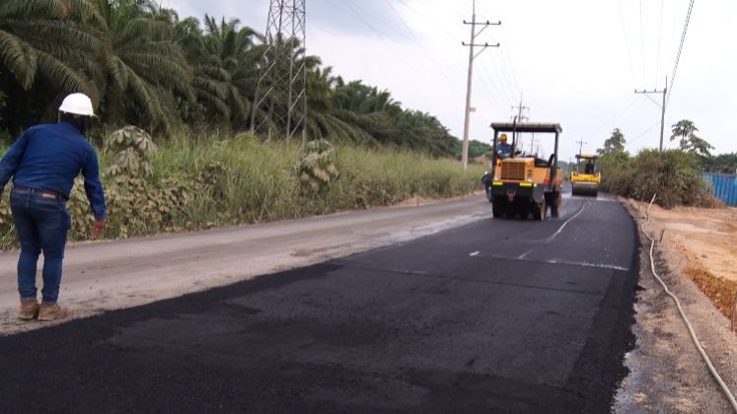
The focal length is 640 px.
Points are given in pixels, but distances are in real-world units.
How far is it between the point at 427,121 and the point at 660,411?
247ft

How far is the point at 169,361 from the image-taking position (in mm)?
4723

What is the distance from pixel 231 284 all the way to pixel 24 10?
15.5 metres

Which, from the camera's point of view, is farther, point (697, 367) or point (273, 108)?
point (273, 108)

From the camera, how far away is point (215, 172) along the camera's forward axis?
50.1ft

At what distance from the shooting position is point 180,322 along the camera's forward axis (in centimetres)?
584

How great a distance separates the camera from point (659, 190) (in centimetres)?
3656

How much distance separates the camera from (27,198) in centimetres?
527

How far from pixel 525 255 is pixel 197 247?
19.0ft

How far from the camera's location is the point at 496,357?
5305 millimetres

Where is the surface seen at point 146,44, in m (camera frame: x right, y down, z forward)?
(-8.58, -6.28, 24.69)

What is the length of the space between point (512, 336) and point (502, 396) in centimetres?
167

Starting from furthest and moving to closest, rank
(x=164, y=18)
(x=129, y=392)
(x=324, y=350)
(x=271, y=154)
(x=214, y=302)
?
(x=164, y=18) → (x=271, y=154) → (x=214, y=302) → (x=324, y=350) → (x=129, y=392)

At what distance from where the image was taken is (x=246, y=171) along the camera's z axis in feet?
53.1

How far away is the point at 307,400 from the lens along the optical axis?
4.11 metres

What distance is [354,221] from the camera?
1752cm

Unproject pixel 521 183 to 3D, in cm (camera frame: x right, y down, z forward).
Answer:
(449, -68, 1873)

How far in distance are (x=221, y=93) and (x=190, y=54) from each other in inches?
102

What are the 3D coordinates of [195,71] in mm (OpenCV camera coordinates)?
(-8523, -6696, 31516)

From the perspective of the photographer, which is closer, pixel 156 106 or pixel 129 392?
pixel 129 392

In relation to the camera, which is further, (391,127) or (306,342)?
(391,127)

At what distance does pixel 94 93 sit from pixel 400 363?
1849 centimetres

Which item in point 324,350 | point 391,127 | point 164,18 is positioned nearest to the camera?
point 324,350
